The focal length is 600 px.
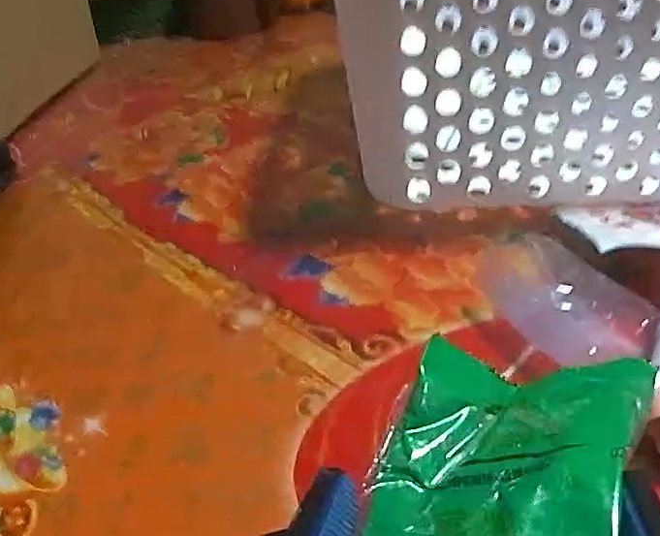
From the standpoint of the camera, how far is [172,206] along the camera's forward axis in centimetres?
29.1

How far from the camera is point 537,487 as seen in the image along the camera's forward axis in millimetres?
105

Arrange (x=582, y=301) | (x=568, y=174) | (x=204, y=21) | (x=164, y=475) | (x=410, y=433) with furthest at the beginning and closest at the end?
(x=204, y=21) → (x=568, y=174) → (x=582, y=301) → (x=164, y=475) → (x=410, y=433)

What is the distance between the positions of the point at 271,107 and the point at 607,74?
0.234 m

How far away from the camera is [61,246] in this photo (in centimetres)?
28.1

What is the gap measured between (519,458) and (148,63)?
1.637 feet

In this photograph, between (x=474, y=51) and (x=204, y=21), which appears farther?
(x=204, y=21)

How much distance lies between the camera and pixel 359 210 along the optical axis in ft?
0.861

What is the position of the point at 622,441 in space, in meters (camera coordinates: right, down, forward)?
(0.058, 0.035, 0.105)

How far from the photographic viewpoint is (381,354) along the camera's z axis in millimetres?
193

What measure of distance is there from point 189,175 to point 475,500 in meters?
0.248

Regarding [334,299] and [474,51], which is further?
[334,299]

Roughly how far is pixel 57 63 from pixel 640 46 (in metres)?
0.478

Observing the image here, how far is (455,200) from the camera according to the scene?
0.751ft

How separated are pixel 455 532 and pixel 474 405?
0.098 feet

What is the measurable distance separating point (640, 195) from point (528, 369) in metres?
0.095

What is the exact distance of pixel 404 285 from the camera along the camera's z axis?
0.218m

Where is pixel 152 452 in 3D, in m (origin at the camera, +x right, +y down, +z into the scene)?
(-0.058, 0.055, 0.176)

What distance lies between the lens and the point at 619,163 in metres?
0.206

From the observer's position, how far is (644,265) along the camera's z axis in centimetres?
20.4

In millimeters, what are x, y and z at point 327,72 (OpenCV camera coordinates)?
(-7, -138, 409)

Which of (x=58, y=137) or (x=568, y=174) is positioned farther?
(x=58, y=137)

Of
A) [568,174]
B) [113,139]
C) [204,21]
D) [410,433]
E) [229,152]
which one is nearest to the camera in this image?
[410,433]
